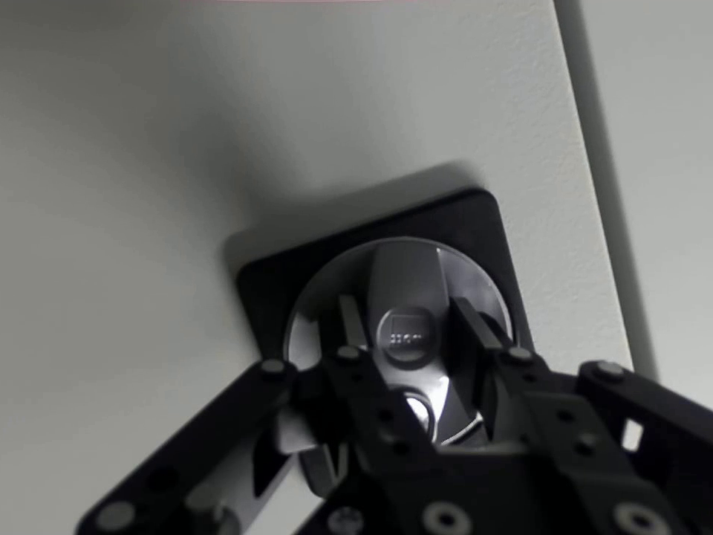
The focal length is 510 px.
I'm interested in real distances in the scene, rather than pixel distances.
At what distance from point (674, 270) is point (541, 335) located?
5.0 cm

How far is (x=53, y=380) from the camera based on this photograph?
0.550 ft

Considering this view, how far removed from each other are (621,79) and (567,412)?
12.0 cm

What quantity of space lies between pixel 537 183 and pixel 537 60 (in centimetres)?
3.9

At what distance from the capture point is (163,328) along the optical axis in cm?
16.9

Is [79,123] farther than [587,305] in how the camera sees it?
No

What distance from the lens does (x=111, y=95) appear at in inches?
5.90

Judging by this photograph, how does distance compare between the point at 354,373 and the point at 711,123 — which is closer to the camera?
the point at 354,373

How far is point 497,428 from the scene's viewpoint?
12.5 centimetres

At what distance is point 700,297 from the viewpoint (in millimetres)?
191

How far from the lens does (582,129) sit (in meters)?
0.176

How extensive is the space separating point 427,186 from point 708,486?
0.103 meters

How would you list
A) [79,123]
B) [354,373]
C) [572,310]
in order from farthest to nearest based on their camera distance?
[572,310]
[79,123]
[354,373]

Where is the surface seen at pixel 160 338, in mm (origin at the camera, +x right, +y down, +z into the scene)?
(-68, 25, 170)

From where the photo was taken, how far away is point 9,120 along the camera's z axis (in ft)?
0.483

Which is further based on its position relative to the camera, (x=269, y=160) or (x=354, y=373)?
(x=269, y=160)

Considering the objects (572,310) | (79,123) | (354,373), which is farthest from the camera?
(572,310)

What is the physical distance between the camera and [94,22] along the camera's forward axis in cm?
14.4

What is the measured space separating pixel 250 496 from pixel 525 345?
115 millimetres

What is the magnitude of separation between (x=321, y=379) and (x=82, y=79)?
0.115 m

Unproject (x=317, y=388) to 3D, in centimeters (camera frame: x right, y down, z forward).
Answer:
(-1.0, 3.0, 12.3)

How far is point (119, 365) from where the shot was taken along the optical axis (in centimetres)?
17.0

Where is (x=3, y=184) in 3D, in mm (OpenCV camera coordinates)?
(-112, -26, 151)
